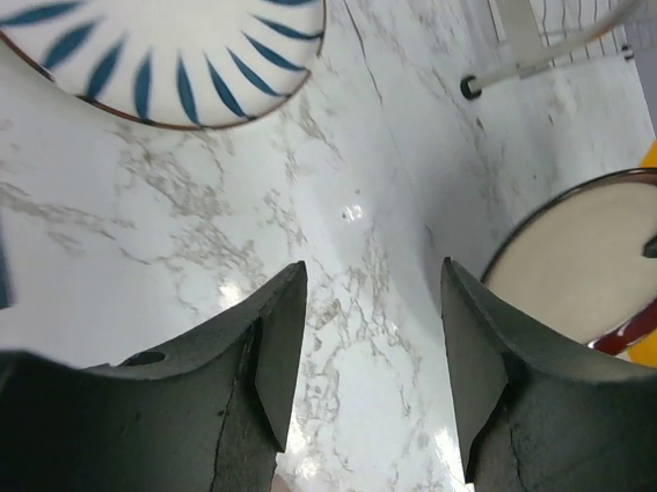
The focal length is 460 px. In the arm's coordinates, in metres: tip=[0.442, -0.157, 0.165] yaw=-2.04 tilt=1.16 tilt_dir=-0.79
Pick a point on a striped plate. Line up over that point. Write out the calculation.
Striped plate: at (170, 31)
Spot straight below the gripper: (223, 283)
Offset right in the image ≈ -0.043 m
Offset up in the image ≈ 0.147 m
Image right, in the arm's axes = (cos(yaw), sin(yaw)) = (cos(-2.04), sin(-2.04)) = (-0.452, -0.892)
Image up, in the arm's axes = (-sin(yaw), cos(yaw)) = (0.892, -0.452)
Move = offset right × image right + offset up × image up = -0.043 × (-0.452, -0.892) + 0.147 × (0.892, -0.452) = (0.151, -0.028) m
Target = tip + move = (0.442, -0.157) + (0.151, -0.028) = (0.593, -0.185) m
Length of the move = √(0.151² + (-0.028)²) = 0.154 m
Lined up to begin with (within 0.02 m)? 0.154 ≥ 0.02, so no
